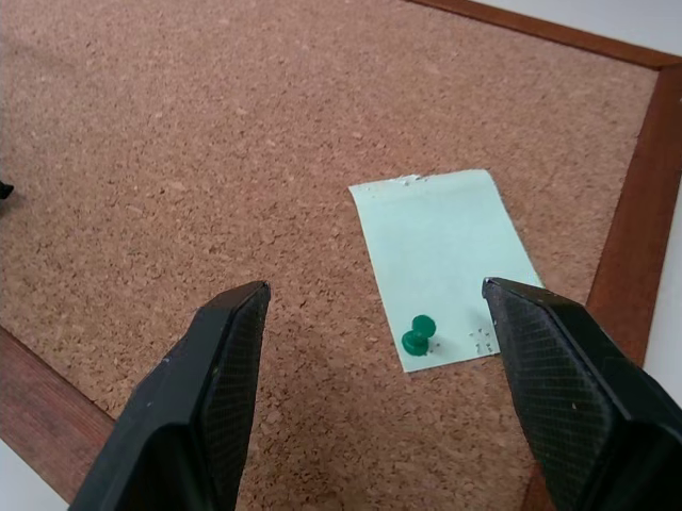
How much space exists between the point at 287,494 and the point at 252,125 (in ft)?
0.447

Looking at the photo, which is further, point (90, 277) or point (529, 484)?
point (90, 277)

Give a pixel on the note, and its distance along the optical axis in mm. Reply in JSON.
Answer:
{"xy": [441, 267], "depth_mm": 133}

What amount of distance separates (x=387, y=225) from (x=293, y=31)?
0.457 feet

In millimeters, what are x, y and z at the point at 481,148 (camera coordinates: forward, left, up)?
(168, -59, 44)

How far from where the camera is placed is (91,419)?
4.09 inches

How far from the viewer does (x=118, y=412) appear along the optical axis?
0.348 feet

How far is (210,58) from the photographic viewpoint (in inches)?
8.01

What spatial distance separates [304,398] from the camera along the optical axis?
10.9 cm

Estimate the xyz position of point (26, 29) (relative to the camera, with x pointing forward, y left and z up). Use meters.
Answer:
(0.218, 0.162, 0.120)

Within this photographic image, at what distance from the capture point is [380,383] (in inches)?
4.40

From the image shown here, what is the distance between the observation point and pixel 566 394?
0.070 m

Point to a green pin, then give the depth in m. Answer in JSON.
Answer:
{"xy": [418, 335], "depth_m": 0.113}

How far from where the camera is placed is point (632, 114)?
0.602 feet

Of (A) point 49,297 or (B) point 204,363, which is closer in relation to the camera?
(B) point 204,363

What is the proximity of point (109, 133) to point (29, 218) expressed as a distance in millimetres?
48

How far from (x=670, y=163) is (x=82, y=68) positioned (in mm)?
261

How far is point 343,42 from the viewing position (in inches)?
8.43

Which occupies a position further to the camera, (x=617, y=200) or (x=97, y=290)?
(x=617, y=200)
